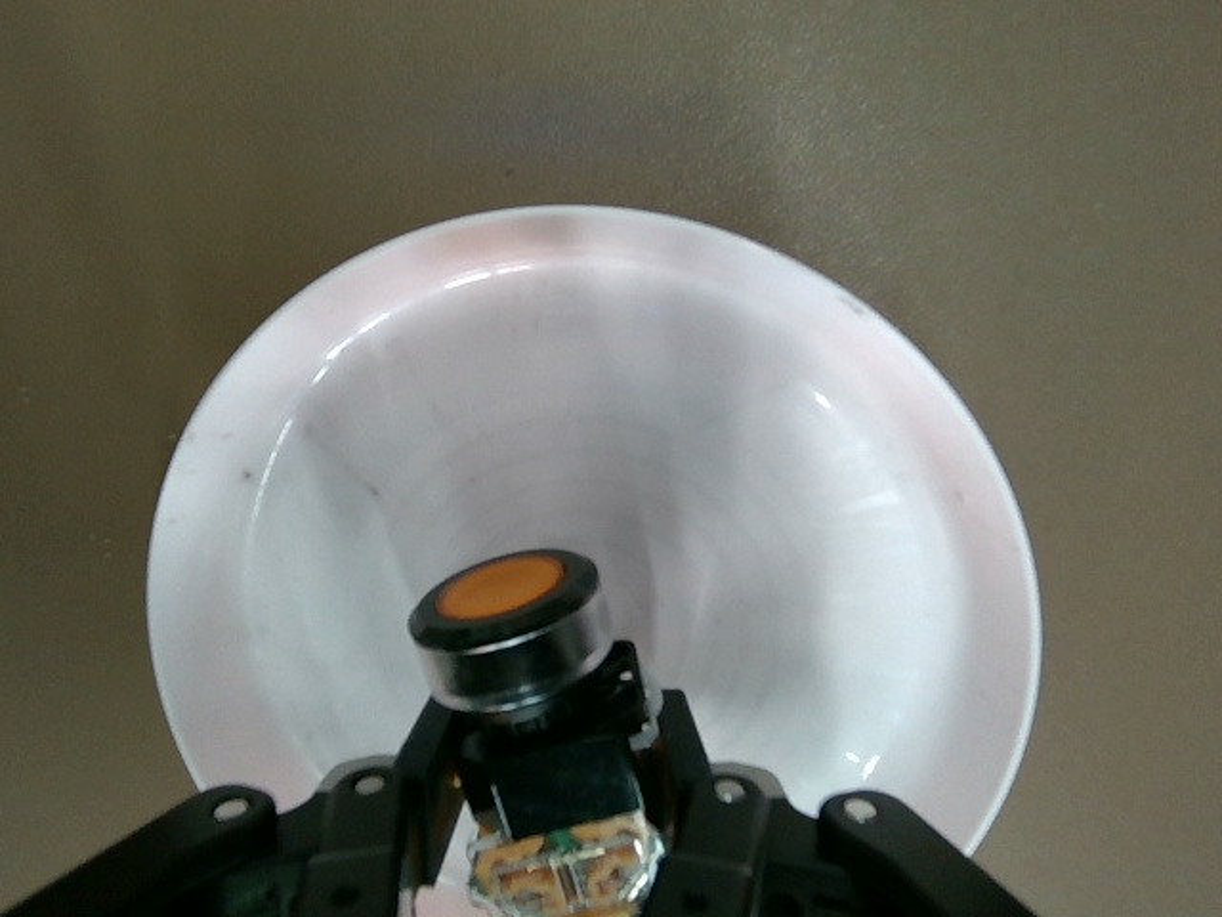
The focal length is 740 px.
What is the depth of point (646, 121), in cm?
14.6
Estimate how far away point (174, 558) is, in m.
0.16
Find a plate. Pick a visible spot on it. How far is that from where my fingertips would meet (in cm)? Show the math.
Where the fingertips would meet: pixel (566, 730), depth ≈ 16.4 cm
Plate: pixel (642, 392), depth ≈ 15.5 cm
Forward = object depth − fingertip depth = 15.5 − 16.4 = -0.9 cm
Right of the fingertips ≈ 1.6 cm
Down from the fingertips ≈ -7.4 cm
Total distance = √(forward² + right² + down²) = √((-0.9)² + 1.6² + (-7.4)²) = 7.6 cm
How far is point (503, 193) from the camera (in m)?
0.15
